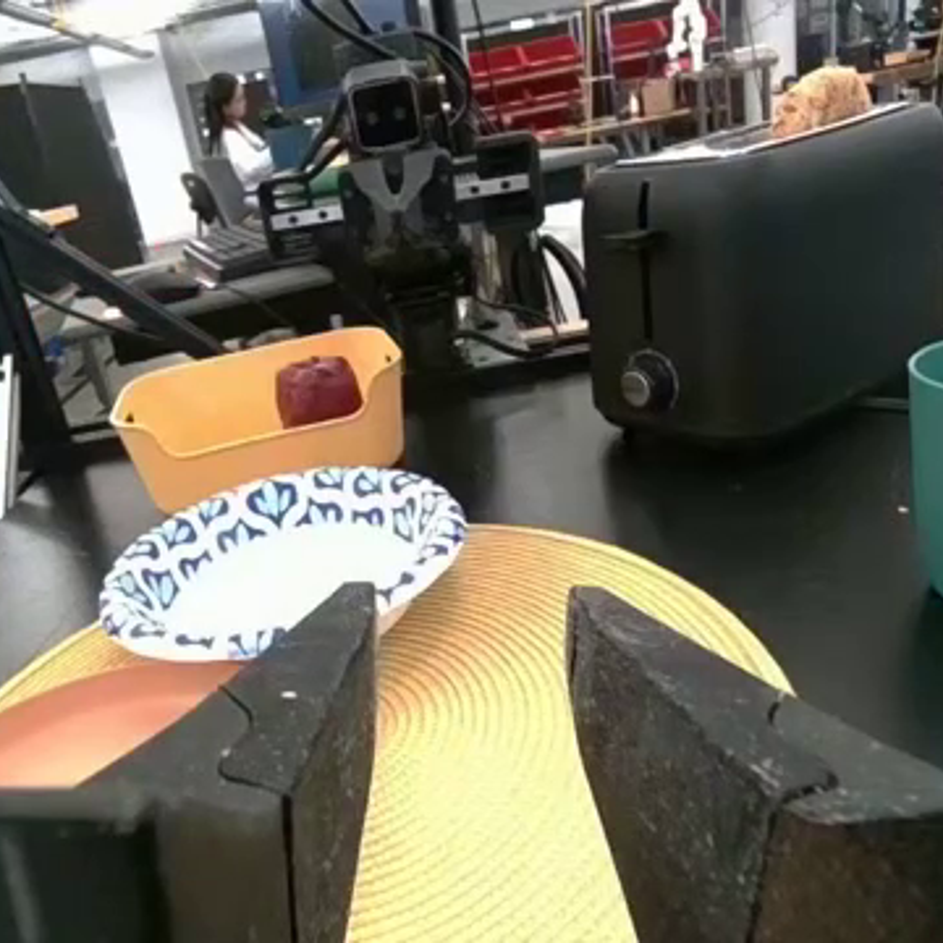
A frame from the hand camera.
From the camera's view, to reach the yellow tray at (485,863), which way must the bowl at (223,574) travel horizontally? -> Right.
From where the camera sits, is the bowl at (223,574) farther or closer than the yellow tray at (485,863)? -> Farther.
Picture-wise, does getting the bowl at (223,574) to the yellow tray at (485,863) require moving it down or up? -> Down.
